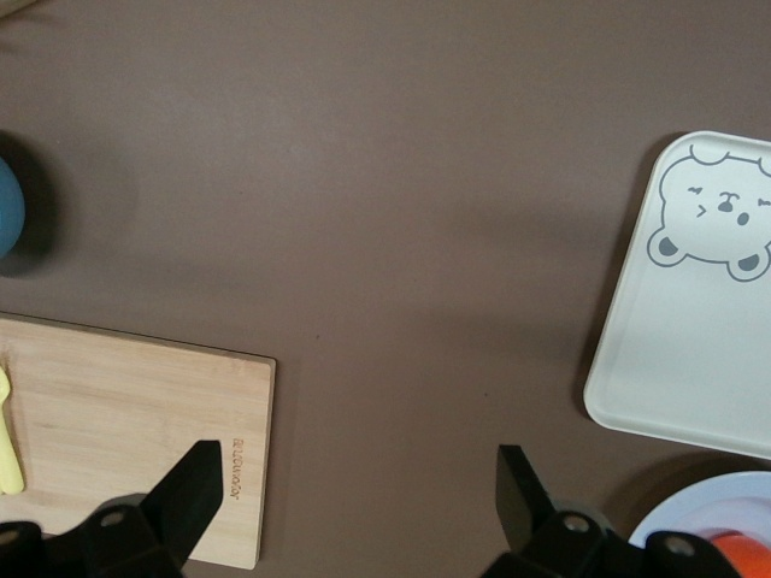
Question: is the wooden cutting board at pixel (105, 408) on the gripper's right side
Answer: No

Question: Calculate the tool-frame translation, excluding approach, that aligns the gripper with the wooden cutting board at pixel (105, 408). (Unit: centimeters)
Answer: Left by 27.0 centimeters; down by 7.6 centimeters

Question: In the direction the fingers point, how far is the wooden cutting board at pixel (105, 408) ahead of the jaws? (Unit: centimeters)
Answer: 28.6 centimeters

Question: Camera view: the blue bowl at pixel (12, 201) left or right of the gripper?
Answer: Left

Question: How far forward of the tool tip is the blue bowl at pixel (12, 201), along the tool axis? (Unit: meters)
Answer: 0.235 meters

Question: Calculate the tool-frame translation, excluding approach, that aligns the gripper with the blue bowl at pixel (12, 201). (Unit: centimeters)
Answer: Left by 30.6 centimeters; up by 12.0 centimeters

